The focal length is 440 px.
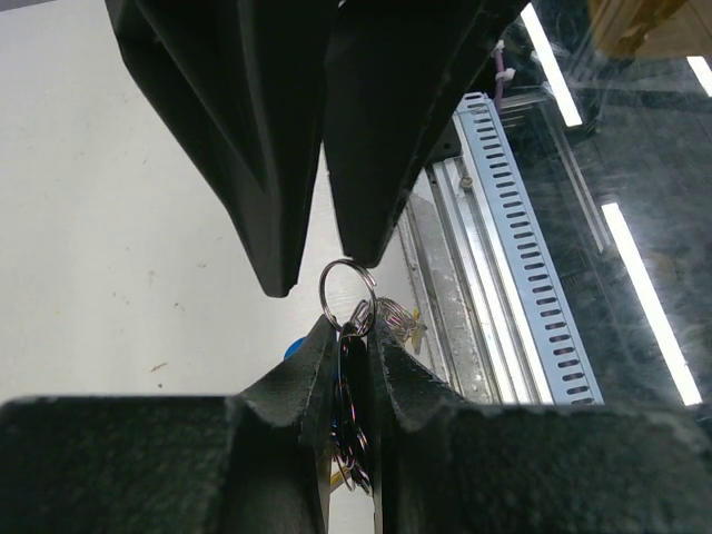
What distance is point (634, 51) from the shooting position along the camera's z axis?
458 mm

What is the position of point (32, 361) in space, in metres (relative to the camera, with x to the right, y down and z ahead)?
(-0.293, 0.081, 0.391)

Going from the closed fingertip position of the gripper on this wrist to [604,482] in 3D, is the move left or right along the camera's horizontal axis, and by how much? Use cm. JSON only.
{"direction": "right", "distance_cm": 1.7}

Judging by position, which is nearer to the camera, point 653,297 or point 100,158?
point 653,297

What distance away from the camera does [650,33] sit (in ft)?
1.524

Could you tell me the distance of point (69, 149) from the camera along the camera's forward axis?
0.465 m

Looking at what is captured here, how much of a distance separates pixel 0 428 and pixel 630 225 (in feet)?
1.505

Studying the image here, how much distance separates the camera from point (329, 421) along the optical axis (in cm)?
10.4

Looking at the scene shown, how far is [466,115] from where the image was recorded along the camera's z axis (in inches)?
17.58

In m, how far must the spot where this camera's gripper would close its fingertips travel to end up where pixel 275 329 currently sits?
0.248

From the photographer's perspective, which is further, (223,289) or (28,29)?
(28,29)

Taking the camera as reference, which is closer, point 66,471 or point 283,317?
point 66,471

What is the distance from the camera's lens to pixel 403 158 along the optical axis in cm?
11.2

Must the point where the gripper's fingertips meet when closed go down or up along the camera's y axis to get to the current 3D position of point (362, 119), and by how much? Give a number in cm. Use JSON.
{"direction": "up", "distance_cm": 5.6}

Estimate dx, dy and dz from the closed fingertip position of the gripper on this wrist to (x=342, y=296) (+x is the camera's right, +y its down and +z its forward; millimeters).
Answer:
(-13, 5, 257)

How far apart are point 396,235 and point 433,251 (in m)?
0.037

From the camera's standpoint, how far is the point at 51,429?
33mm

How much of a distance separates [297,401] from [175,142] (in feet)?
1.478

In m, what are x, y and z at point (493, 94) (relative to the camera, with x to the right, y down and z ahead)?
(0.144, -0.186, 0.456)

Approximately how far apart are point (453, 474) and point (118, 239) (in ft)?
1.507

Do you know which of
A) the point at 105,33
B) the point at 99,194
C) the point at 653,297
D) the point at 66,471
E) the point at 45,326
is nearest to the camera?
the point at 66,471

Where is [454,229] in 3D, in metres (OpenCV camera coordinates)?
(0.091, -0.039, 0.406)

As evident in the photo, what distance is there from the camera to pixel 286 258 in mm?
114

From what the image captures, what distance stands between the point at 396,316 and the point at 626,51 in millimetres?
443

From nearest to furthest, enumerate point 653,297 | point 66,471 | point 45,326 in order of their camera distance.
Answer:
point 66,471 < point 653,297 < point 45,326

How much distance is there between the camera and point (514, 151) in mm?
428

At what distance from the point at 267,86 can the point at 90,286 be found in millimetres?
411
